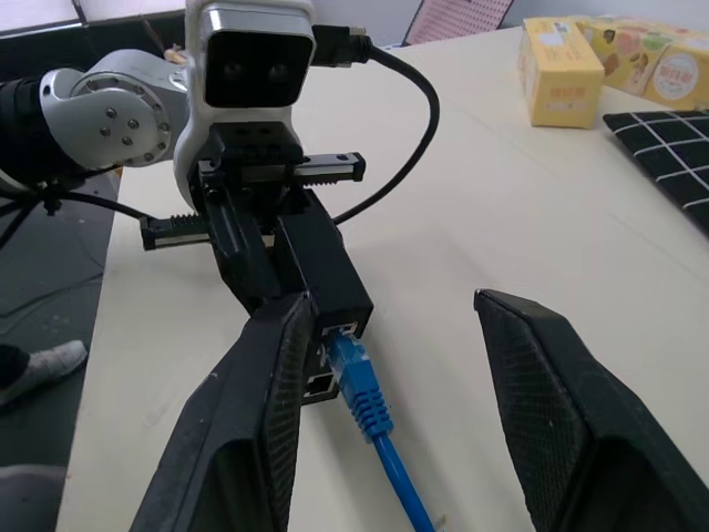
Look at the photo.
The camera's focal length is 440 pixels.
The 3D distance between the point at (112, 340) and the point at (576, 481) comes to 0.283 m.
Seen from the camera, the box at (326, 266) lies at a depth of 0.146 m.
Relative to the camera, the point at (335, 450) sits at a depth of 0.216 m.
